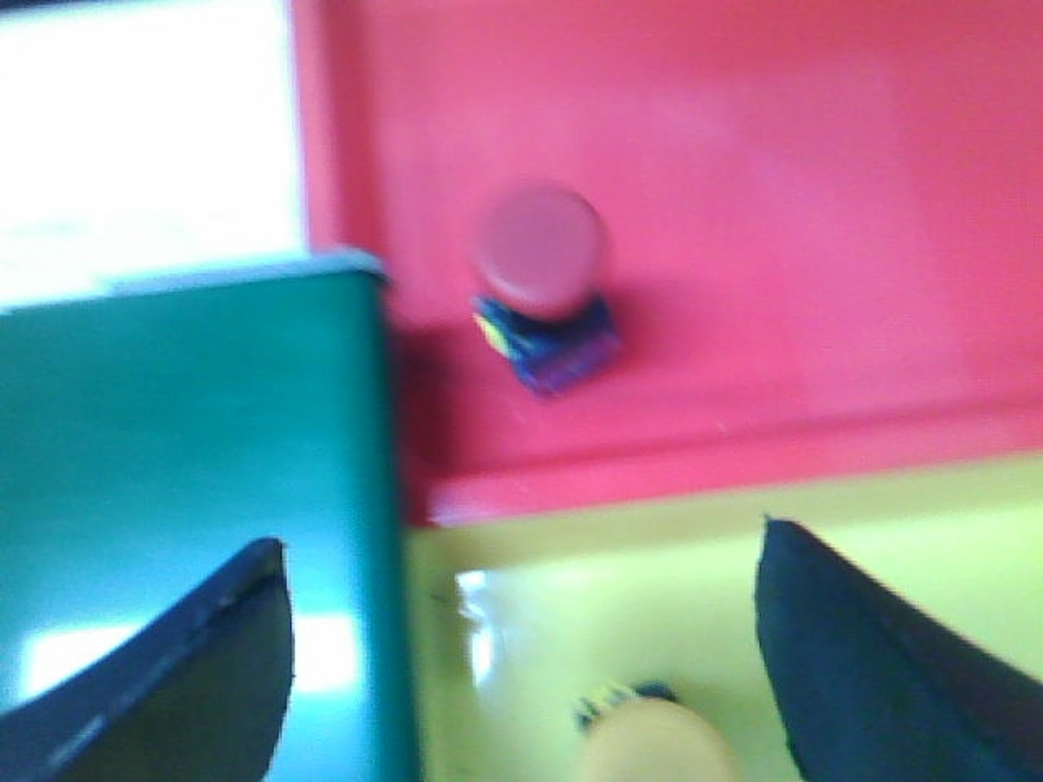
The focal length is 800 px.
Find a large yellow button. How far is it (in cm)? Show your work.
Position in the image: (649, 740)
Edge pixels: (587, 740), (722, 740)
Size in pixels = 722 − 587 = 135 px
Physical size ≈ 3.1 cm
Distance from the camera = focal length × physical size / size in pixels = 800 × 3.1 / 135 = 18.4 cm
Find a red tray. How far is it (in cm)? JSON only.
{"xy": [812, 175], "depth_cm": 30.2}
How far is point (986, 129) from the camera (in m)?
0.301
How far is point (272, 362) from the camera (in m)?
0.219
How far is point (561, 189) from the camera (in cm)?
21.9
